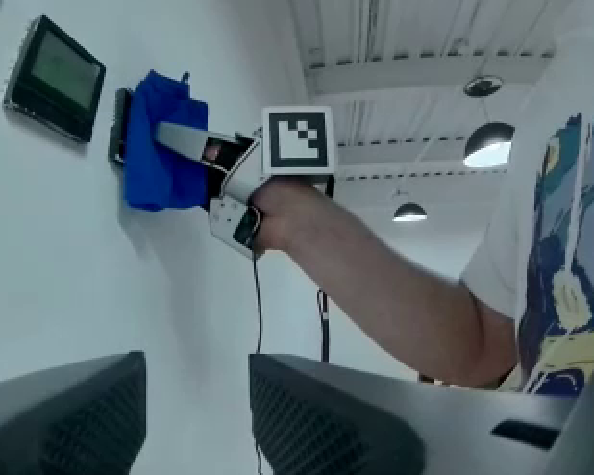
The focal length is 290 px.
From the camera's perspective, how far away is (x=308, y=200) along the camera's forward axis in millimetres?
277

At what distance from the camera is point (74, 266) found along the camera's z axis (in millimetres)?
175

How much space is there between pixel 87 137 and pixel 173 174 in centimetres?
10.8

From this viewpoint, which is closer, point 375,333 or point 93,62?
point 93,62

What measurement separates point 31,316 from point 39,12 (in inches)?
9.25

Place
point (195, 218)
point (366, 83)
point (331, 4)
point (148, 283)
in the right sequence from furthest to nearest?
point (366, 83)
point (331, 4)
point (195, 218)
point (148, 283)

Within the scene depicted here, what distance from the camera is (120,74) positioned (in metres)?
0.226

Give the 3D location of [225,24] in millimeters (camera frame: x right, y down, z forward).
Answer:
(-128, -479, 542)

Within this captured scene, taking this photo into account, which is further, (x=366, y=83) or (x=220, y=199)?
(x=366, y=83)

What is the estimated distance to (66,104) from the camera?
0.500ft

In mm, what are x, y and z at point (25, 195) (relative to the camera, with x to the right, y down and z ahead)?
(-173, -26, 133)

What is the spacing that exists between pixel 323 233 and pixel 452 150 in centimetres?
379.2

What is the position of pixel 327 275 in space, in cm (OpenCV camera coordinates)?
(3.0, 3.6, 28.8)

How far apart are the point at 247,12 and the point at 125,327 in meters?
0.892

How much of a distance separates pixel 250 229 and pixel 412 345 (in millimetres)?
197

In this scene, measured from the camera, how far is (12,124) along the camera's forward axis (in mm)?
118

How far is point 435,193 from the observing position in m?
3.783

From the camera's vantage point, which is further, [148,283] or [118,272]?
[148,283]

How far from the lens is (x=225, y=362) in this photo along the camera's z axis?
468 millimetres

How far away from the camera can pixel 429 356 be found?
0.293 metres

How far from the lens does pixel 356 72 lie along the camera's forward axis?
2.547 meters

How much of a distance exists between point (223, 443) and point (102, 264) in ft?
1.429

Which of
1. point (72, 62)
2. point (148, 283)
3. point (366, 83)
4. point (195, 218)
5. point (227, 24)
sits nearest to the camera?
point (72, 62)
